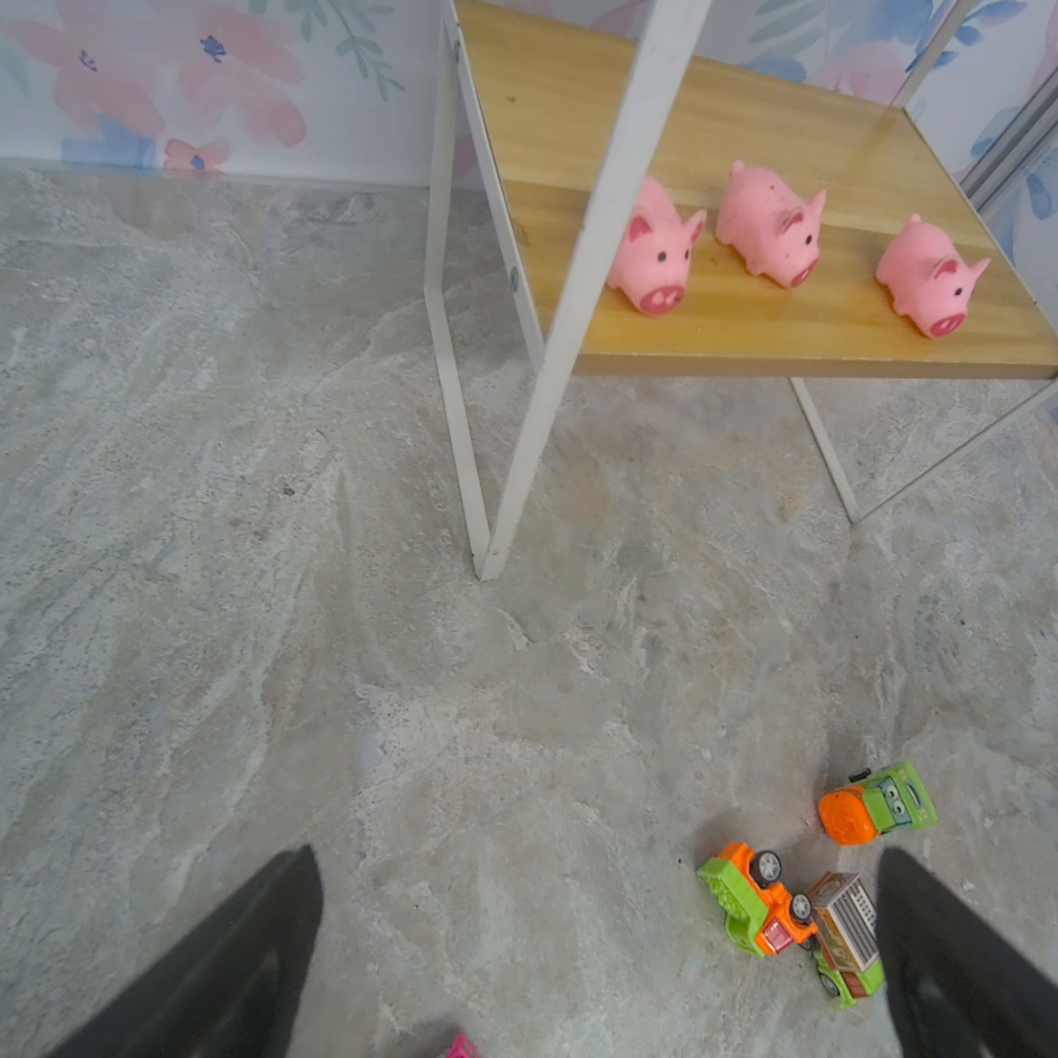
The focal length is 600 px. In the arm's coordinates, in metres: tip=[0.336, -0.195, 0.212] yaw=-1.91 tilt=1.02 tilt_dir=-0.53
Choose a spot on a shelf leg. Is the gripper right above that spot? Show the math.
Shelf leg: pixel (431, 266)
Spot straight below the gripper: (449, 901)
Gap right in the image ≈ -0.053 m
Gap up in the image ≈ 0.337 m
Image right, in the arm's axes = (cos(yaw), sin(yaw)) = (cos(-1.91), sin(-1.91)) = (-0.333, -0.943)
Image up, in the arm's axes = (-sin(yaw), cos(yaw)) = (0.943, -0.333)
Move = gap right × image right + gap up × image up = -0.053 × (-0.333, -0.943) + 0.337 × (0.943, -0.333) = (0.335, -0.062) m
New position = tip + move = (0.336, -0.195) + (0.335, -0.062) = (0.671, -0.257) m
Distance to move = √(0.335² + (-0.062)²) = 0.341 m
Lined up (within 0.02 m)? 0.341 ≥ 0.02, so no
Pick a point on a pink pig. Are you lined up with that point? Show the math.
Pink pig: pixel (927, 277)
Spot straight below the gripper: (449, 901)
Gap right in the image ≈ 0.158 m
Gap up in the image ≈ 0.216 m
Image right, in the arm's axes = (cos(yaw), sin(yaw)) = (cos(-1.91), sin(-1.91)) = (-0.333, -0.943)
Image up, in the arm's axes = (-sin(yaw), cos(yaw)) = (0.943, -0.333)
Move = gap right × image right + gap up × image up = 0.158 × (-0.333, -0.943) + 0.216 × (0.943, -0.333) = (0.151, -0.221) m
New position = tip + move = (0.336, -0.195) + (0.151, -0.221) = (0.487, -0.416) m
Distance to move = √(0.151² + (-0.221)²) = 0.268 m
Lined up (within 0.02 m)? 0.268 ≥ 0.02, so no
